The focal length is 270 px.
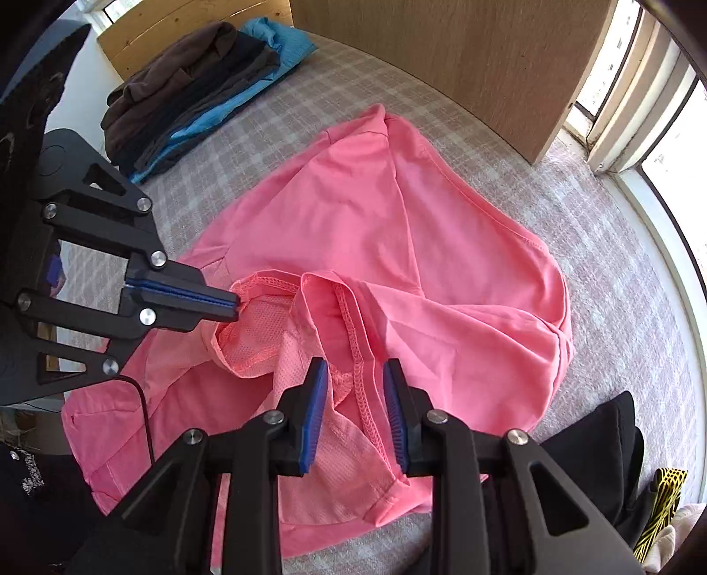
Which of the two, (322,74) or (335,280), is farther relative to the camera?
(322,74)

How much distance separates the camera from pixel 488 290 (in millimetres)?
151

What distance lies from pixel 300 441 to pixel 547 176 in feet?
0.76

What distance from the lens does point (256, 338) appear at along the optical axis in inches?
5.95

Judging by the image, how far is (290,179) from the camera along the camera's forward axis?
0.18 m

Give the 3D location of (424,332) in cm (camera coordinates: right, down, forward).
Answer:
(3.7, 1.8, 14.0)

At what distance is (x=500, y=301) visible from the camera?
149 mm

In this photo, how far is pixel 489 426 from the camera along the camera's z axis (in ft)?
0.43

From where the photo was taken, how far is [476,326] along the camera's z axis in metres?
0.14

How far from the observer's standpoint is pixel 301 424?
0.246 ft

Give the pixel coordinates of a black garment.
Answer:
[596, 442]

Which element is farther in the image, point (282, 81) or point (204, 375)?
point (282, 81)

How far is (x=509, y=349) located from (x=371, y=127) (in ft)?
0.61

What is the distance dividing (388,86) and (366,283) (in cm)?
20.9

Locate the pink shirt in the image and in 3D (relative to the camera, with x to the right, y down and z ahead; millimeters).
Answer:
(442, 247), at (55, -31, 161)

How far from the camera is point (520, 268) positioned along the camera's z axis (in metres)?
0.15

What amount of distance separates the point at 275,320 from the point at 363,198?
9.6cm

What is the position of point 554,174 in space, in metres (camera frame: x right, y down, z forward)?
(0.159, -0.098, 0.156)

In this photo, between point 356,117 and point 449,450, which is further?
point 356,117
